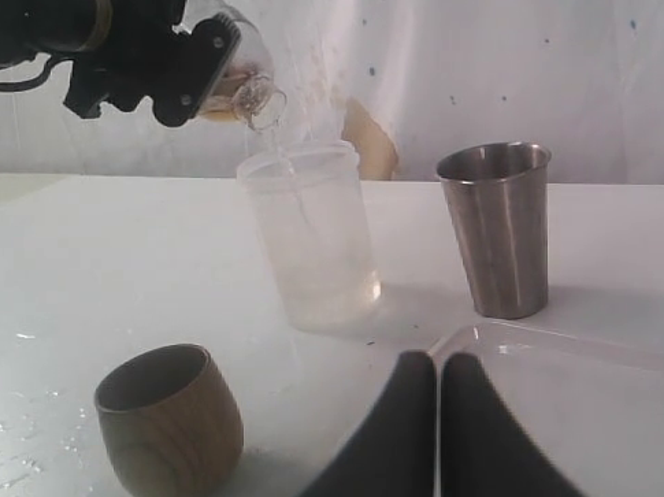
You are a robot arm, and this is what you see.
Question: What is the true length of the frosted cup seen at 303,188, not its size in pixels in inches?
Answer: 6.2in.

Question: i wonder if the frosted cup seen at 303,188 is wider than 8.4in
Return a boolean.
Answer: False

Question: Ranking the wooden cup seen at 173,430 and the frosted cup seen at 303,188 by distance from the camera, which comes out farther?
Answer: The frosted cup.

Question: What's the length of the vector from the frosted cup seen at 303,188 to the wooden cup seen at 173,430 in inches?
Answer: 8.1in.

